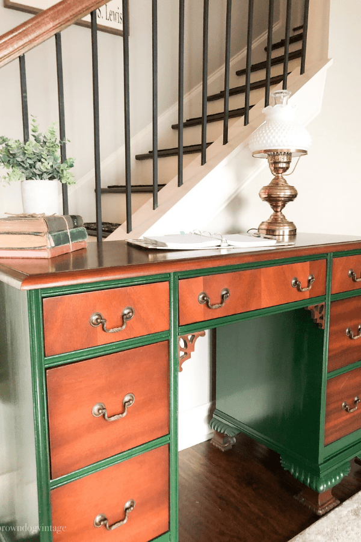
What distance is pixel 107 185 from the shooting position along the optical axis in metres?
2.54

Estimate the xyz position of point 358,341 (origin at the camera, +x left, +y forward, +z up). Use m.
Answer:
(-0.65, 1.47, -0.26)

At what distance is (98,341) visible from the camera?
813 mm

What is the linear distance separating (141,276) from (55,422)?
33cm

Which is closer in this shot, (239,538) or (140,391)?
(140,391)

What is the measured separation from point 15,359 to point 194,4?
2778 millimetres

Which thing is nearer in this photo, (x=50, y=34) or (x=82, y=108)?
(x=50, y=34)

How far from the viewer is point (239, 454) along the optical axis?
1772 millimetres

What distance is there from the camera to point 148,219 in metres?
1.46

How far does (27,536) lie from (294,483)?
107cm

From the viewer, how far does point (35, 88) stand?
2.17m

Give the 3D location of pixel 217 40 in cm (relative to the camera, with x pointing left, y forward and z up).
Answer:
(-26, 284, 163)

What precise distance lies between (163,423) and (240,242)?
20.4 inches

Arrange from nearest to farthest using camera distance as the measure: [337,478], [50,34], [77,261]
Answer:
[77,261]
[50,34]
[337,478]

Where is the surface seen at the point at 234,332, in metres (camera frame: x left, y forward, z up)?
(-0.23, 1.72, -0.26)

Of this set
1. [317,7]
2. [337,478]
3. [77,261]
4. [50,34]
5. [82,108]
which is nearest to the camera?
[77,261]

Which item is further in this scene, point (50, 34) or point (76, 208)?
point (76, 208)

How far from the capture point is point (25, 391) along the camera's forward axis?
2.69 ft

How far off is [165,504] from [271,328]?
78 centimetres

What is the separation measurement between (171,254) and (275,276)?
12.7 inches

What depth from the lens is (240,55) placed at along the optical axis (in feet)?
9.71

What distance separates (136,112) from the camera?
8.46 feet

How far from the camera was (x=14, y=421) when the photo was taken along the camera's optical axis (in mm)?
916
